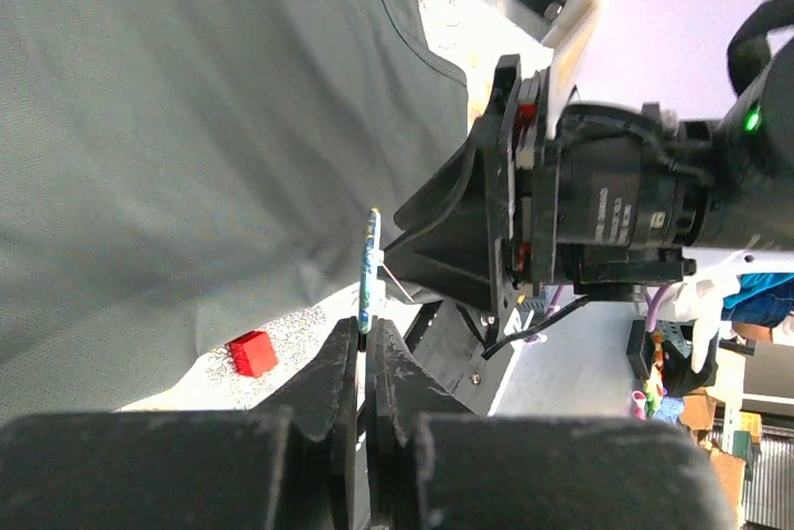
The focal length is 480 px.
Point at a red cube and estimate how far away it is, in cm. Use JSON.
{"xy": [250, 348], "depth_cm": 24.7}
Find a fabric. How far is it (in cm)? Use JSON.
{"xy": [160, 146], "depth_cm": 22.8}
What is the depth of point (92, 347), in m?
0.18
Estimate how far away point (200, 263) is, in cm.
23.3
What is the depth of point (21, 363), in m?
0.17
